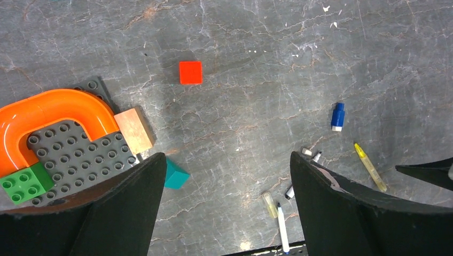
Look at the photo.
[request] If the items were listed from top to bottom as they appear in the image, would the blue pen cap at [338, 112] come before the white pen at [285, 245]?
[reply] yes
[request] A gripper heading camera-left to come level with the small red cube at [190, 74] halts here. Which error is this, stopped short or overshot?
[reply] stopped short
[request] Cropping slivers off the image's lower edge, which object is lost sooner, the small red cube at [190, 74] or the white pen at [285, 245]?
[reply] the white pen
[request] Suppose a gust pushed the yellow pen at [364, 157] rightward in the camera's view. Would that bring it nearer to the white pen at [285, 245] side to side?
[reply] no
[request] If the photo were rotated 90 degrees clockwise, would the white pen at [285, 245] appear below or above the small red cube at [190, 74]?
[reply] below
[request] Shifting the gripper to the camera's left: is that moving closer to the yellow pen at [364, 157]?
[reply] no
